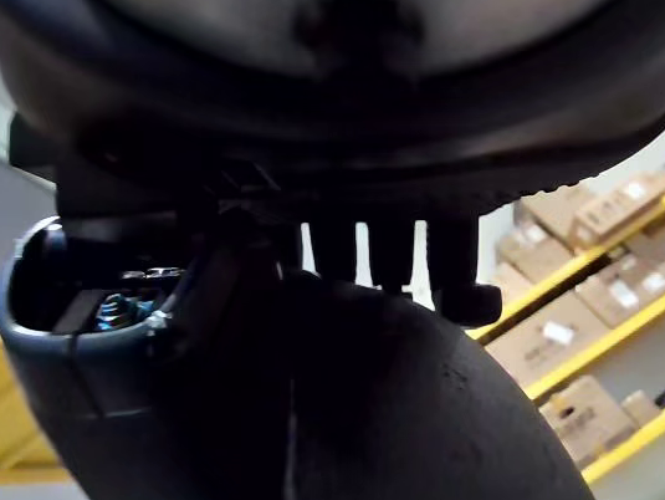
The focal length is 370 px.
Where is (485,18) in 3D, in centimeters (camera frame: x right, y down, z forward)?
(2.1, -3.2, 5.4)

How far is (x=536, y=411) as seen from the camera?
3.70 inches

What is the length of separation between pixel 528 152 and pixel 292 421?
0.064 m

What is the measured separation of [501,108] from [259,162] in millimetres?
40

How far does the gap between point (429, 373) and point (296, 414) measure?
0.029 metres

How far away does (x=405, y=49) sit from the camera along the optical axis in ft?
0.185

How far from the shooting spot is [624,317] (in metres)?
1.211

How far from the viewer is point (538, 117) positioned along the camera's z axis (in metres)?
0.063

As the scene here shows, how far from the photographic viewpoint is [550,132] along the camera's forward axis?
0.066 metres

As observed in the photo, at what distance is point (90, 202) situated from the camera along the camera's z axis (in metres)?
0.062

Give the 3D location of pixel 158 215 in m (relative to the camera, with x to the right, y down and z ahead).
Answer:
(-0.028, -0.005, 0.061)

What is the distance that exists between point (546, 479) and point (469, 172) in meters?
0.066

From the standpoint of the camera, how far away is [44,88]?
53 mm

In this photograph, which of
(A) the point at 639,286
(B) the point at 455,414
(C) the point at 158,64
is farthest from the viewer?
(A) the point at 639,286

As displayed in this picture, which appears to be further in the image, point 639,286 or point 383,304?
point 639,286

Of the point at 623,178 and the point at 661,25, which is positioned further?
the point at 623,178

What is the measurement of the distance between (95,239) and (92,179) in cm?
1.0

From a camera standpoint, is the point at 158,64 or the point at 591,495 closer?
the point at 158,64

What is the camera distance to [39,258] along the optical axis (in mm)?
63

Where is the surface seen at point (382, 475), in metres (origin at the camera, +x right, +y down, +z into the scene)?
(0.009, 0.039, 0.062)

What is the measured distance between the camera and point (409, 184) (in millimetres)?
72

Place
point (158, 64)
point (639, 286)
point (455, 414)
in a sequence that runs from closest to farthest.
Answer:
point (158, 64) → point (455, 414) → point (639, 286)

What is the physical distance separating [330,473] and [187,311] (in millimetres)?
37
